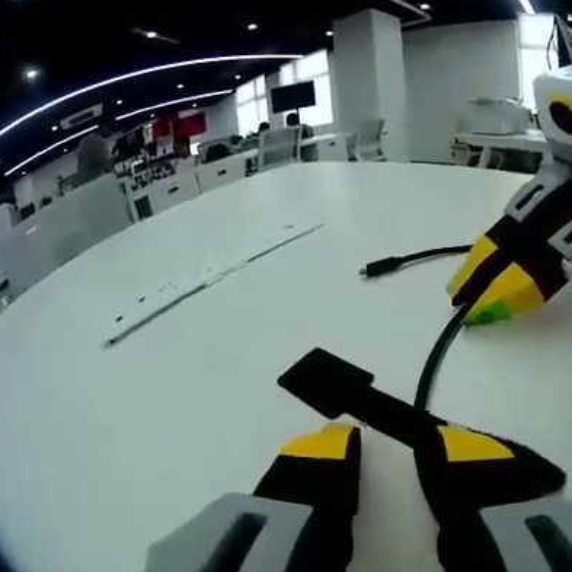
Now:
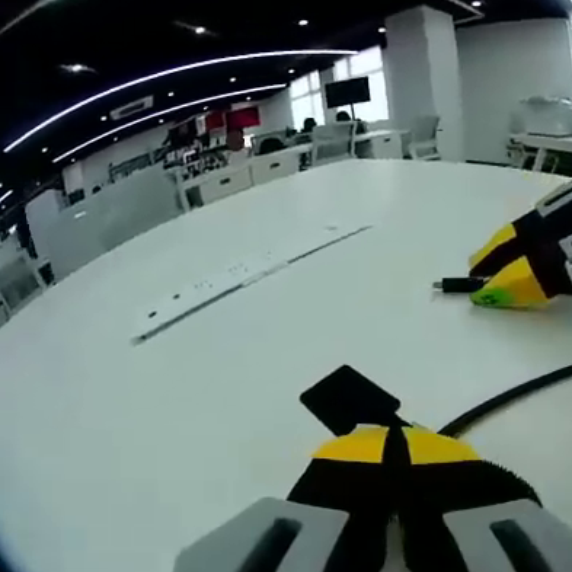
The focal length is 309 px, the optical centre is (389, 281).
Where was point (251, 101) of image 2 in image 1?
[197, 108]
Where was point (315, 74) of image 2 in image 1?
[260, 80]
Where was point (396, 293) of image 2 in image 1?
[357, 281]
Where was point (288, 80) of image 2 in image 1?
[234, 86]
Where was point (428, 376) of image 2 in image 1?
[397, 350]
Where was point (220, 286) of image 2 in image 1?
[184, 287]
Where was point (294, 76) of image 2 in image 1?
[240, 82]
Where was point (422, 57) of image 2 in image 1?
[369, 60]
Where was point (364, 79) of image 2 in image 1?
[310, 83]
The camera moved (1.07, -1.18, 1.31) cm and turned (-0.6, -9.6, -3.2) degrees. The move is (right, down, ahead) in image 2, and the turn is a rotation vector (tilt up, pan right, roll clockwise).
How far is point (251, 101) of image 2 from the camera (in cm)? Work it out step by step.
In image 1: (197, 108)
Lens distortion: too large to triangulate
Depth by eye ≈ 579.5 cm
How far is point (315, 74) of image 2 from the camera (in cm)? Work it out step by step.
In image 1: (260, 80)
Lens distortion: too large to triangulate
Depth by eye ≈ 564.5 cm
